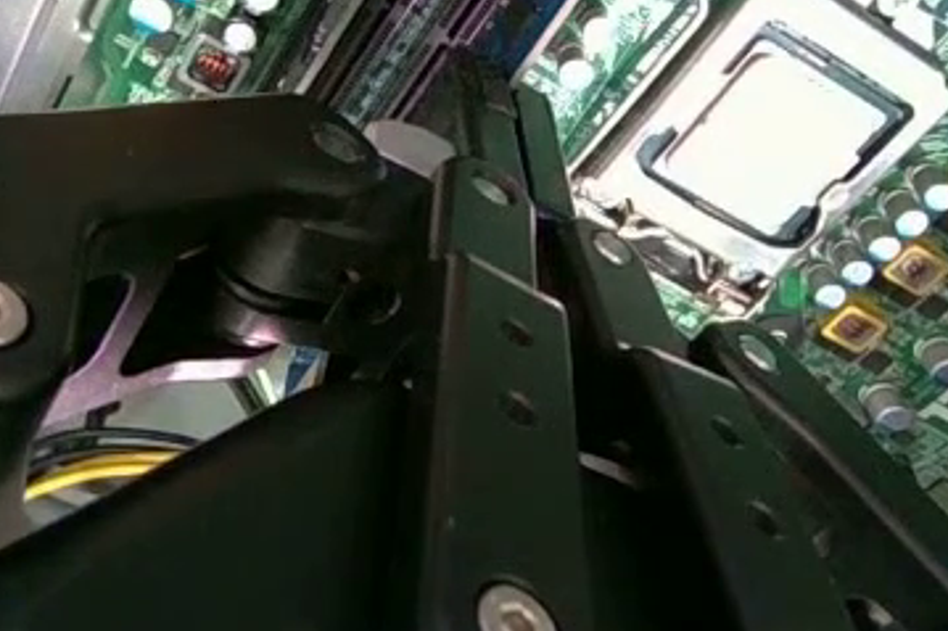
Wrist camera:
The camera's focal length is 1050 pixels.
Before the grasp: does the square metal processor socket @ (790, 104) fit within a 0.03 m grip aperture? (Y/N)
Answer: N.
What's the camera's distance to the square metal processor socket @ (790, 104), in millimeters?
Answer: 194 mm.
